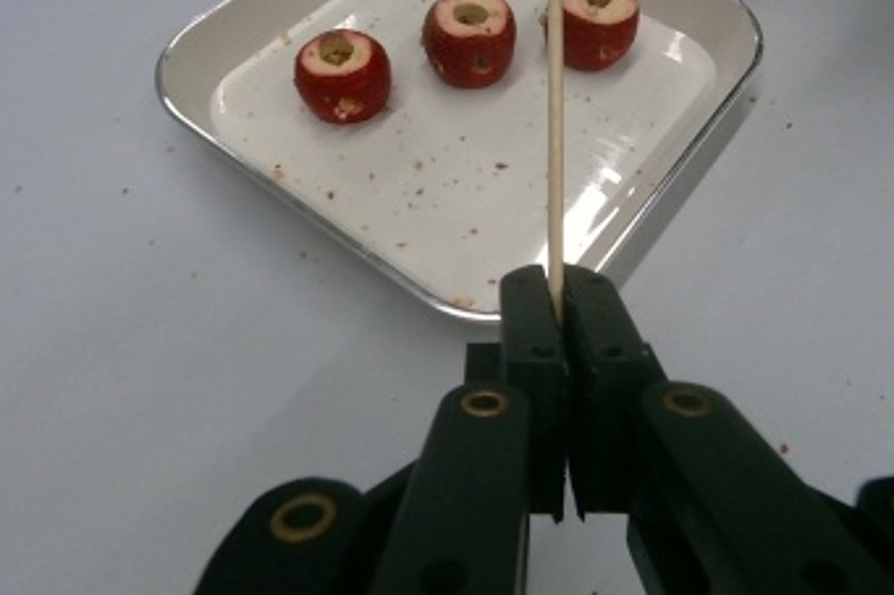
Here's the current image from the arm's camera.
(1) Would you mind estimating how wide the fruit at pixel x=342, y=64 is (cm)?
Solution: 2.8
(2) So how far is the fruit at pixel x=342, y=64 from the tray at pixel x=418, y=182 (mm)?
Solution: 44
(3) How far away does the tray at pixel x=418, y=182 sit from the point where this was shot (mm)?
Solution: 171
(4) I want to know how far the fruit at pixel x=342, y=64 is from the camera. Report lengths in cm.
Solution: 17.5
